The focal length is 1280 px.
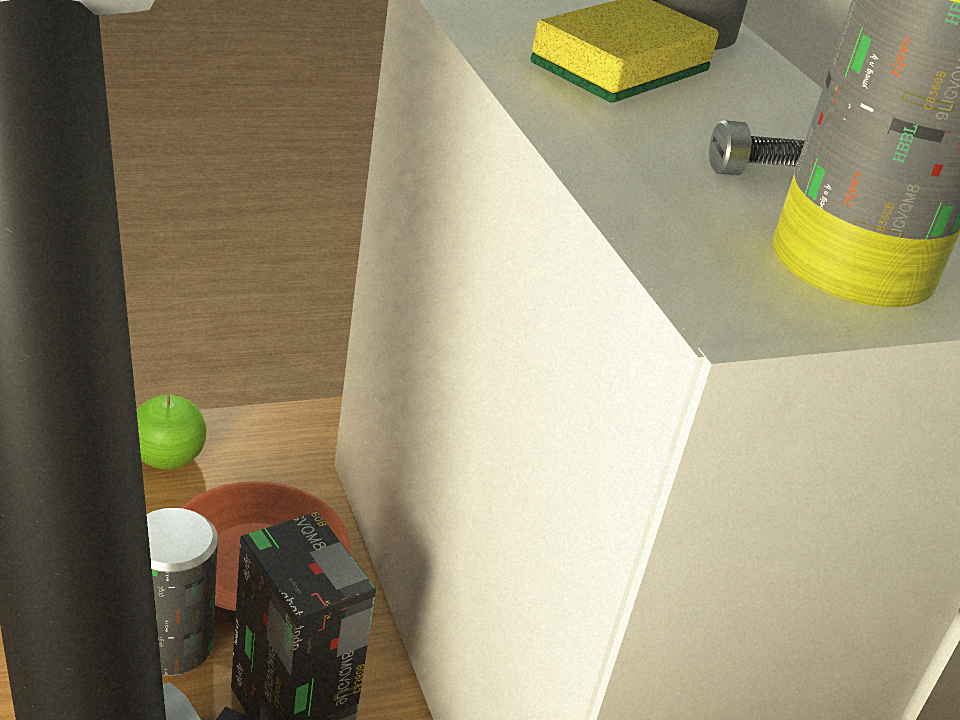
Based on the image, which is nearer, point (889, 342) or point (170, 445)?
point (889, 342)

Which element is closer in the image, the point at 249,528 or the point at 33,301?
the point at 33,301

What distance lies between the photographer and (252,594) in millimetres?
899

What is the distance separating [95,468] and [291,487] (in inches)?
21.10

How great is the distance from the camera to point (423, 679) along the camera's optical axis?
1.008 m

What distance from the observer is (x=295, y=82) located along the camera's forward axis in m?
3.696

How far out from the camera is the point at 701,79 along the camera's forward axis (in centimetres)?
84.9

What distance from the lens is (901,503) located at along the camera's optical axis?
0.696 m

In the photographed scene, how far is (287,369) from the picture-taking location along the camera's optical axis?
2596mm

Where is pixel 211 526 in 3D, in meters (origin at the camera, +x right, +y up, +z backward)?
(-0.201, -0.124, -0.954)

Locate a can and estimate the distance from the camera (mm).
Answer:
(183, 586), 929 mm

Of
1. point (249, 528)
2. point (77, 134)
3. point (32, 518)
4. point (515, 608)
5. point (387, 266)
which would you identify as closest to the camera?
point (77, 134)

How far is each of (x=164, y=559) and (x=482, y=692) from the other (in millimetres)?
247

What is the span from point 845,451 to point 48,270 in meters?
0.396

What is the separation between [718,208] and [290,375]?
76.85 inches

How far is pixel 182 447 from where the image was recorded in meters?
1.141

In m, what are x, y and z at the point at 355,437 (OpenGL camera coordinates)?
(-0.111, -0.069, -1.136)

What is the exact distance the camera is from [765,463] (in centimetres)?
63.4

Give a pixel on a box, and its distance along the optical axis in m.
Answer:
(300, 623), 0.845 m
